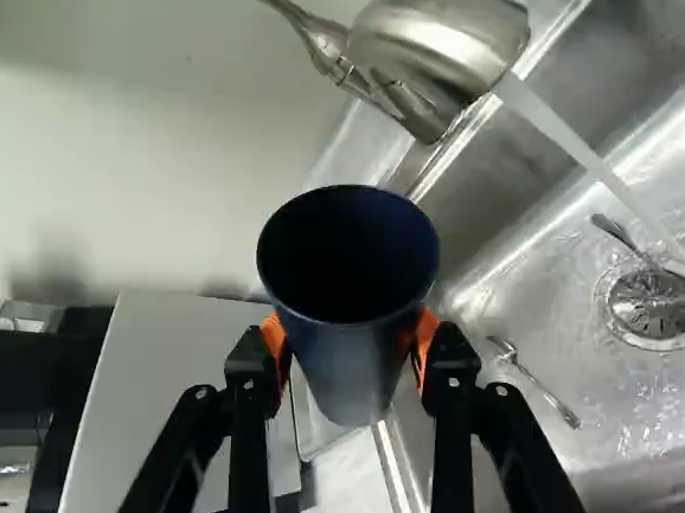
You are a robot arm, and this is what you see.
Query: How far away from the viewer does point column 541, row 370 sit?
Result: 40 cm.
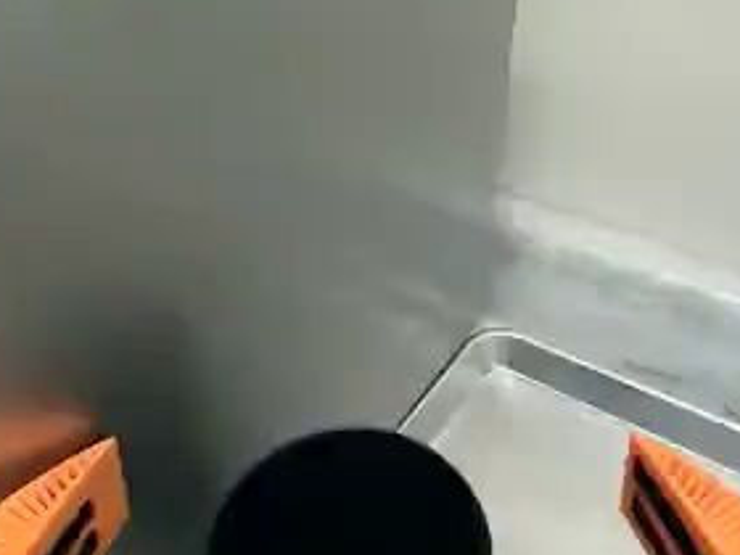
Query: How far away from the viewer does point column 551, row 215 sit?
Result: 43 cm.
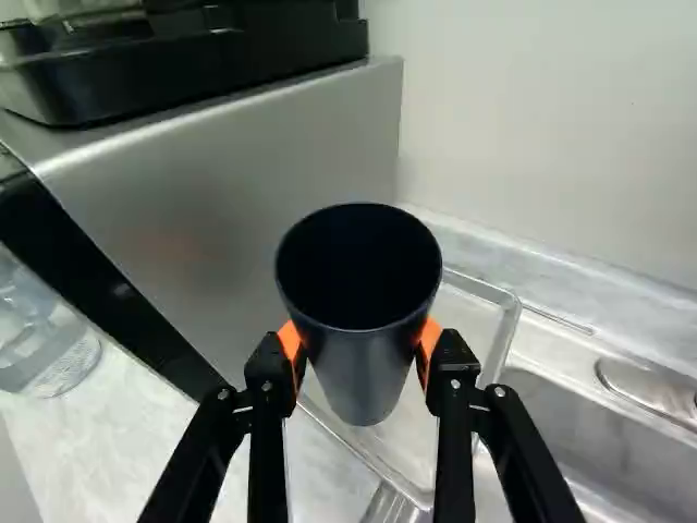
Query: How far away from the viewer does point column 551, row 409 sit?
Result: 35 cm.
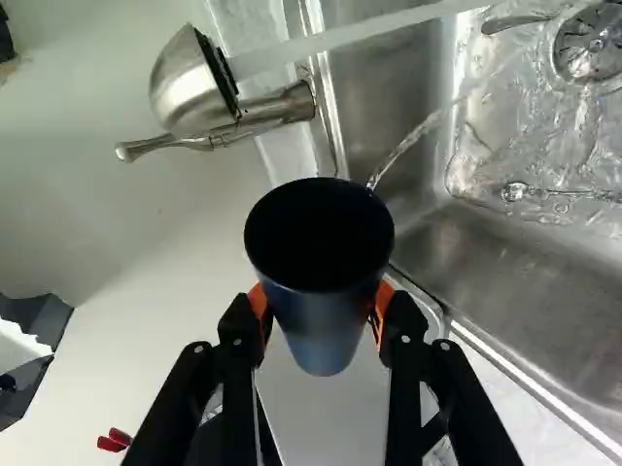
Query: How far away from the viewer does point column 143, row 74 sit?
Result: 33 cm.
